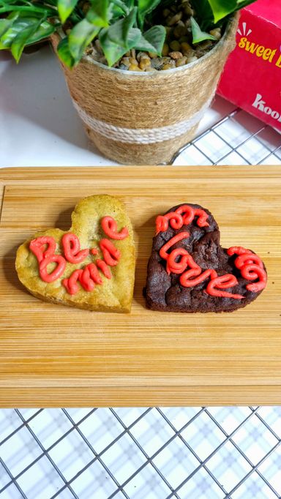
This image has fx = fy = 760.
Say whether the golden vanilla heart cookie at (83,259) is located less than 10 in from the camera that shot this. Answer in JSON. -> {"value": false}
Tell me if pixel (50,384) is beyond 7.9 in from the camera. Answer in JSON. -> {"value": true}
What distance is the white rope band on pot at (141,132) from the camera at (inches)? Answer in JSON. -> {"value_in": 19.5}
